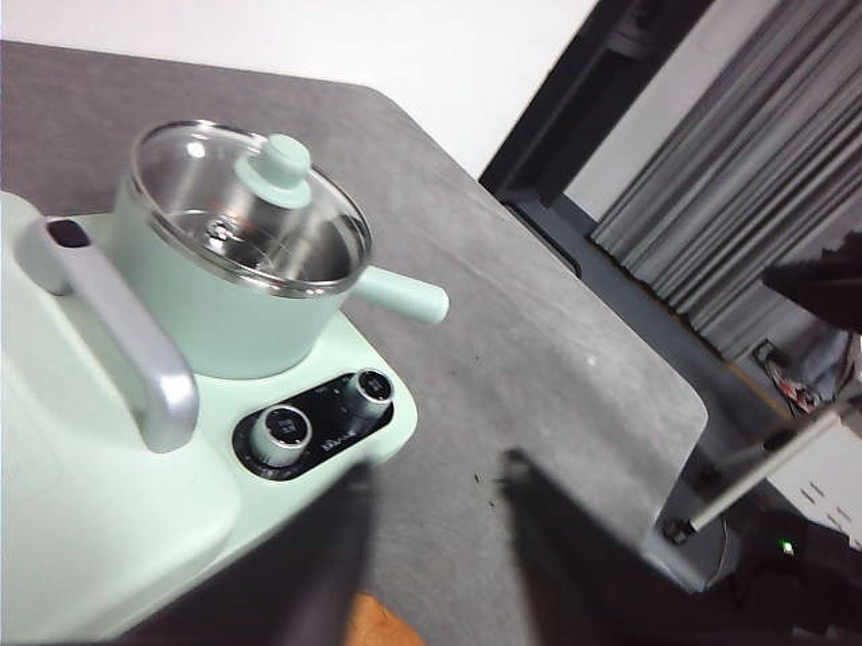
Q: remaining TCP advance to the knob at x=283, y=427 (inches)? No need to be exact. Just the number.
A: 9
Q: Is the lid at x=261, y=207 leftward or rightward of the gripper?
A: left
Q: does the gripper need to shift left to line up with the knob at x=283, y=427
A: yep
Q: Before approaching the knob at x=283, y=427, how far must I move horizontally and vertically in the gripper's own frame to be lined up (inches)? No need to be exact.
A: 4 left, 5 down
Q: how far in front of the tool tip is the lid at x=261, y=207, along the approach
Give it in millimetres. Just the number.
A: 276
